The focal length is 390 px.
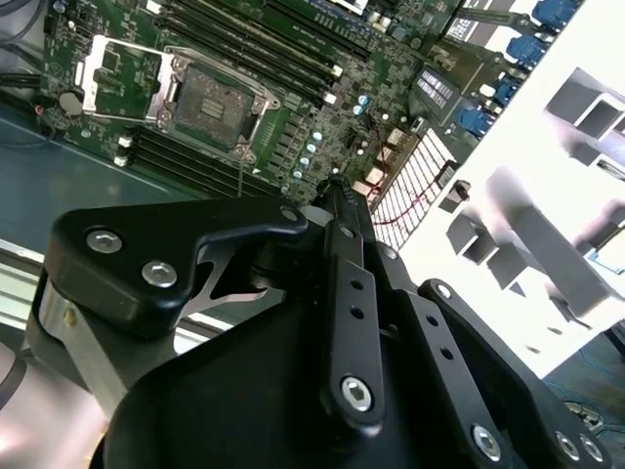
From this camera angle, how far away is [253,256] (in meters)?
0.11

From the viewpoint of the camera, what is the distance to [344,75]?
319 mm

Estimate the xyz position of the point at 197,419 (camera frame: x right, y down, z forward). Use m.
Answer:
(-0.017, 0.028, 0.058)

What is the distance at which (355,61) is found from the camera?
0.31 m

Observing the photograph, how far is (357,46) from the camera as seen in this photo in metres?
0.30

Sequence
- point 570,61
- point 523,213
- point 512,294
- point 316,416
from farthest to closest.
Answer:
point 512,294 > point 523,213 > point 570,61 > point 316,416

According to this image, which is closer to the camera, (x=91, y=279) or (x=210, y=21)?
(x=91, y=279)

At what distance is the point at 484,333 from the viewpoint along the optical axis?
4.18 inches

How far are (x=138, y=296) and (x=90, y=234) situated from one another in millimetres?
19

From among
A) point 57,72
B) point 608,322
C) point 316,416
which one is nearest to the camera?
point 316,416

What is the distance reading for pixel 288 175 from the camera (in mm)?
368

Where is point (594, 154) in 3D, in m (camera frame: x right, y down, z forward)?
(0.253, -0.068, 0.342)

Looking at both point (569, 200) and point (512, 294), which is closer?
point (569, 200)

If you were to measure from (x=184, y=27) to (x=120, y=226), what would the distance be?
27.7 centimetres

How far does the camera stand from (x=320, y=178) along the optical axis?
369 millimetres

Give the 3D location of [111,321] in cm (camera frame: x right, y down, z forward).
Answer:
(-3.8, 1.7, 7.4)

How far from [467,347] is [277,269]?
0.187 feet

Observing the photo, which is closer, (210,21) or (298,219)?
(298,219)

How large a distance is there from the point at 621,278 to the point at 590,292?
0.700ft

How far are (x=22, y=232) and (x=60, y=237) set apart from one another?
9.19 inches

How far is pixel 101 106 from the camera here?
34.1cm

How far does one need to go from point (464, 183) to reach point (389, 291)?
11.8 centimetres

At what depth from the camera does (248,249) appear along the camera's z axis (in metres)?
0.11
